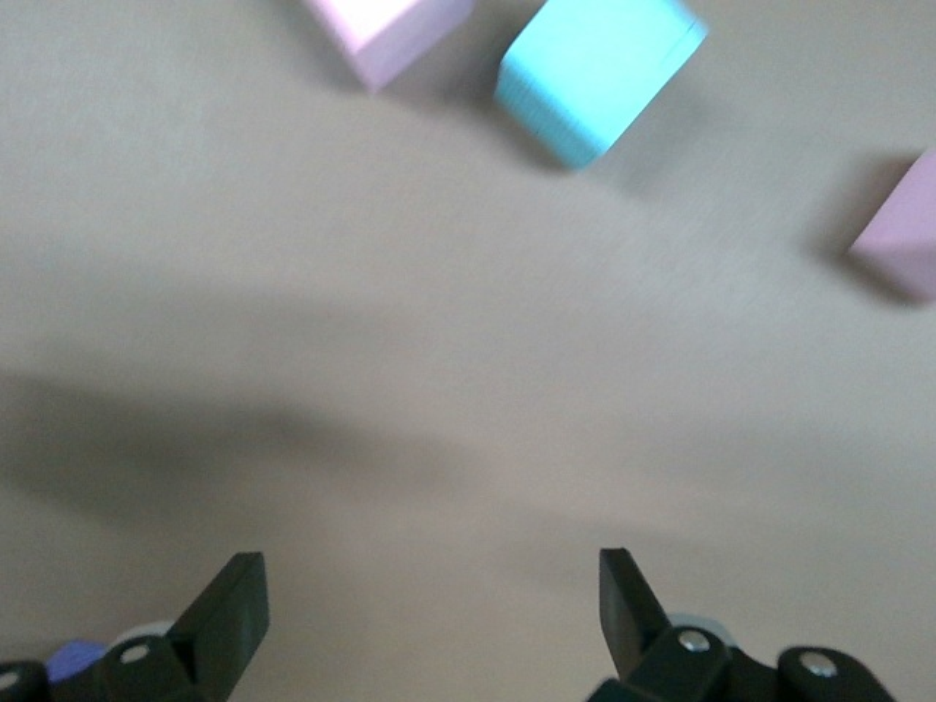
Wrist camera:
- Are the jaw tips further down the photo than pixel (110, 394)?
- Yes.
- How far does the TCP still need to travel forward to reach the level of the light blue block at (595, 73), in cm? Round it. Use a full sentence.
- The fingertips would come level with the light blue block at (595, 73) after a forward move of 9 centimeters.
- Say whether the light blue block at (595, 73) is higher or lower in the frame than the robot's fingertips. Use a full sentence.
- The light blue block at (595, 73) is higher in the frame.
